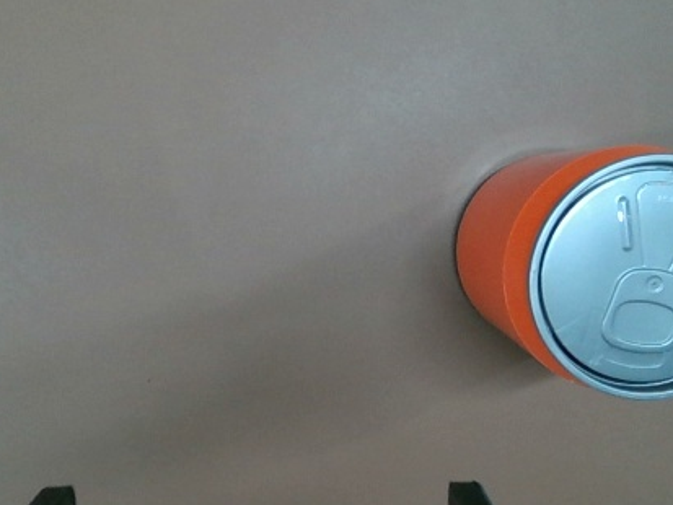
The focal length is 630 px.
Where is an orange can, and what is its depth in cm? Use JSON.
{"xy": [624, 261], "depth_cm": 41.5}
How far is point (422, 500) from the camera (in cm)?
65.8
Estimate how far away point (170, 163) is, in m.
0.62
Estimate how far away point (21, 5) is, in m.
0.61
